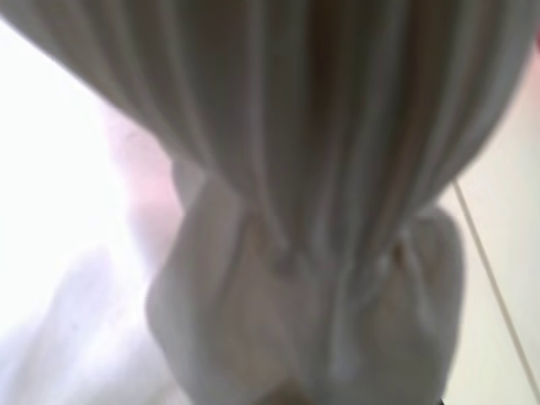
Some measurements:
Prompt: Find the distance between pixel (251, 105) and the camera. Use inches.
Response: I'd estimate 3.3 inches.

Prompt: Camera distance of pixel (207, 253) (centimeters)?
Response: Pixel (207, 253) sits about 8.6 centimeters away.

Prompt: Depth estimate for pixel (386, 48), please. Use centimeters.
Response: Close to 8.2 centimeters.

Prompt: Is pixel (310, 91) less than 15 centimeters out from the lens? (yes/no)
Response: yes

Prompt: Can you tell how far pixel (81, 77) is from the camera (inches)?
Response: Pixel (81, 77) sits about 3.2 inches away.

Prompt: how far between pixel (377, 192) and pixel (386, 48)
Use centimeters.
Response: They're about 3.7 centimeters apart.

